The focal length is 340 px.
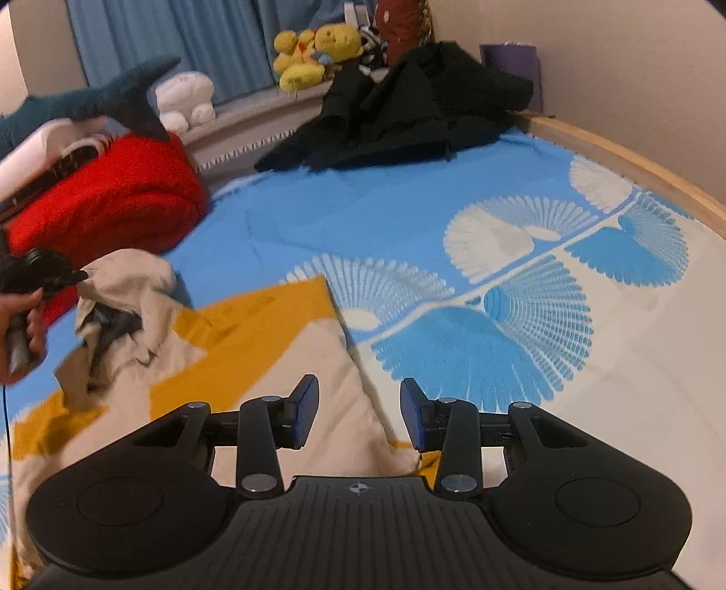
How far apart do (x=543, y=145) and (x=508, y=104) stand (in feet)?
0.490

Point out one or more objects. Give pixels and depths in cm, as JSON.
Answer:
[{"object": "wooden bed rail", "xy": [635, 168], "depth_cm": 47.1}, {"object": "blue patterned bedsheet", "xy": [408, 218], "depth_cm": 52.6}, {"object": "plush shark", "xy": [104, 97], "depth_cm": 51.9}]

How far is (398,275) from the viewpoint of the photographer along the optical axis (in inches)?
16.88

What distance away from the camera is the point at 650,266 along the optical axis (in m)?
0.344

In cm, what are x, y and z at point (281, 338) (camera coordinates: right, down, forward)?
(-9.0, 3.5, 37.5)

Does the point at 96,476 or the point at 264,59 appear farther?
the point at 264,59

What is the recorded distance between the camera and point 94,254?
55.3 cm

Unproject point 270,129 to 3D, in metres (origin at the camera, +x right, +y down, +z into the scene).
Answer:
(-0.310, -0.605, 1.019)

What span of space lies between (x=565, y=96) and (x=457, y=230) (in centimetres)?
99.8

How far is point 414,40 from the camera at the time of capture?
1.003m

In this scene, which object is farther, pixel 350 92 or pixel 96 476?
pixel 350 92

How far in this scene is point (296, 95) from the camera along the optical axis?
99.1 centimetres

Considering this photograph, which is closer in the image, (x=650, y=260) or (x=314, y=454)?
(x=314, y=454)

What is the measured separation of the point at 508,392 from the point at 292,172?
0.711 metres

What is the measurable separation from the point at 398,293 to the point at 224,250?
13.40 inches

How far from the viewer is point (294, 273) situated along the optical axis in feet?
1.564

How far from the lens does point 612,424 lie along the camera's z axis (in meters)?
0.233

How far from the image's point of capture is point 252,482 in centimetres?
5.8
